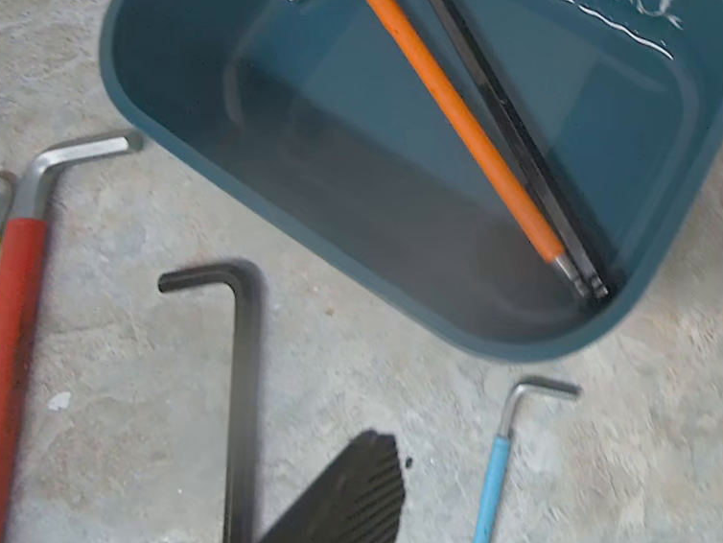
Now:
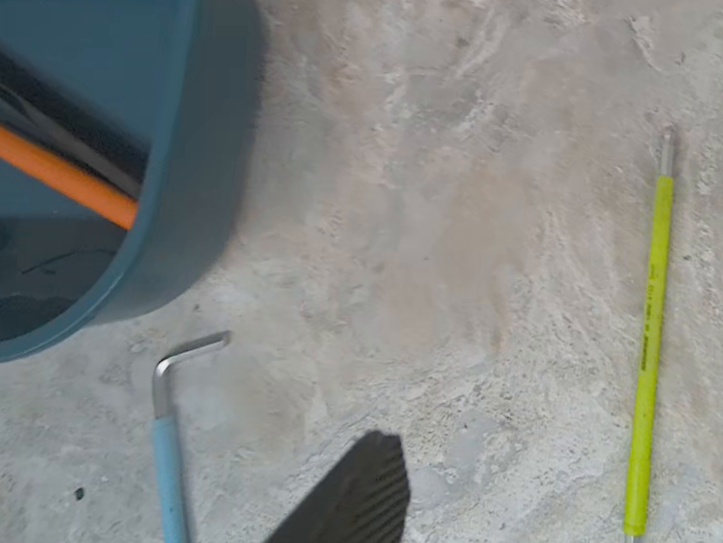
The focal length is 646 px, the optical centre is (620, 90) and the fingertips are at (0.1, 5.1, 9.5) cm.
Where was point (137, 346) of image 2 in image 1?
[499, 356]
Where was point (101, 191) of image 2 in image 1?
[524, 201]
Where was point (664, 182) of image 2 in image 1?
out of view
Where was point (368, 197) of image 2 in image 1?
out of view
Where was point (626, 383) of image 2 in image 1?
out of view
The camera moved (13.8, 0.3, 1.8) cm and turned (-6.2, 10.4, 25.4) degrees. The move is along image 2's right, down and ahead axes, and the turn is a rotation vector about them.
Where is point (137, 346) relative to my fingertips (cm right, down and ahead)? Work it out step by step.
Same point in image 1: (499, 356)
Lens distortion: small
Without the rotation = (499, 356) rotated by (6.2, -10.4, -25.4) degrees = (497, 338)
Disparity in x = 497 - 137 = 360 px
Pixels from centre = 497 - 620 = -123 px
Depth = (focal length * move right - pixels from centre * move ahead) / disparity = (646 * 13.8 - (-123) * 1.8) / 360 = (8914.8 - (-221.4)) / 360 = 9136.2 / 360 = 25.4 cm
Right of the camera ~ -19.0 cm
Down from the camera ~ 9.4 cm
From the fingertips = (right, down, depth) - fingertips = (-19.0, 9.4, 25.4) - (0.1, 5.1, 9.5) = (-19.1, 4.3, 15.9) cm
Between the fingers? no
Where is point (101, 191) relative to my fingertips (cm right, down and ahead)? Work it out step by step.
Same point in image 1: (524, 201)
Lens distortion: small
Without the rotation = (524, 201) rotated by (6.2, -10.4, -25.4) degrees = (450, 192)
Disparity in x = 450 - 101 = 349 px
Pixels from centre = 450 - 620 = -170 px
Depth = (focal length * move right - pixels from centre * move ahead) / disparity = (646 * 13.8 - (-170) * 1.8) / 349 = (8914.8 - (-306)) / 349 = 9220.8 / 349 = 26.4 cm
Right of the camera ~ -21.2 cm
Down from the camera ~ 3.8 cm
From the fingertips = (right, down, depth) - fingertips = (-21.2, 3.8, 26.4) - (0.1, 5.1, 9.5) = (-21.3, -1.3, 16.9) cm
Between the fingers? no
